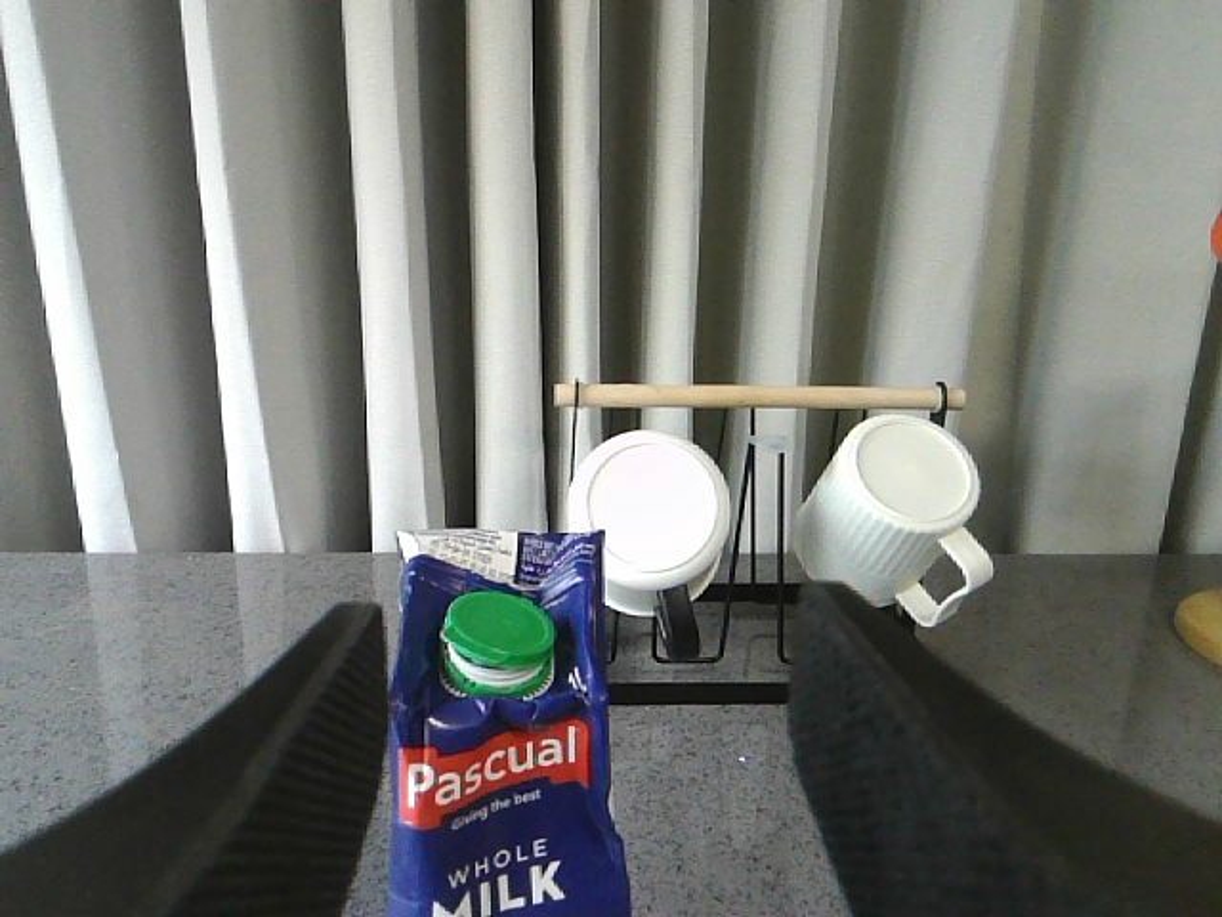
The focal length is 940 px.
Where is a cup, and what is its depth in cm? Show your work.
Pixel: (892, 497)
Edge pixels: (820, 478), (981, 547)
Apparent size = sqrt((981 - 820)^2 + (547 - 478)^2) = 175 px
Physical size ≈ 9.0 cm
Depth = focal length * physical size / apparent size = 940 * 9.0 / 175 = 48.3 cm
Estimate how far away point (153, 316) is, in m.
0.692
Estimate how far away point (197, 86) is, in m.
0.622
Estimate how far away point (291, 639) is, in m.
0.606
